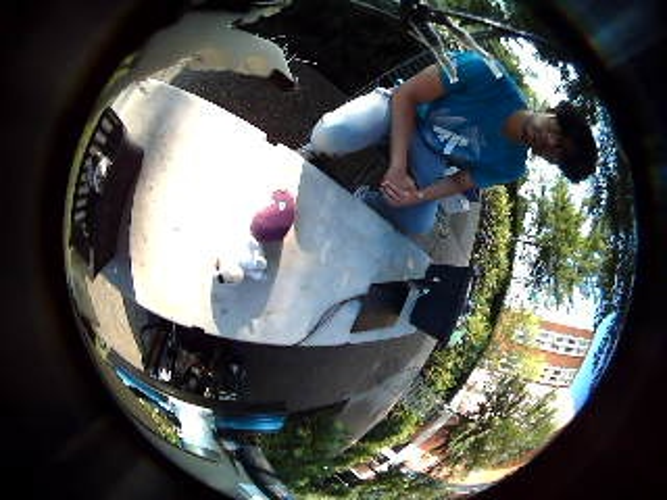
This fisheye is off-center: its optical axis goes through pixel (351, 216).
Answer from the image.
Pixel 447,255 and pixel 355,373: which of them is farther from the lens?
Answer: pixel 447,255
If I'm looking through this camera, how far away is pixel 253,290? (in feet)
Answer: 1.3 feet
Would you say pixel 447,246 is behind pixel 307,236, depth-wise, from the camera's view?
Answer: yes
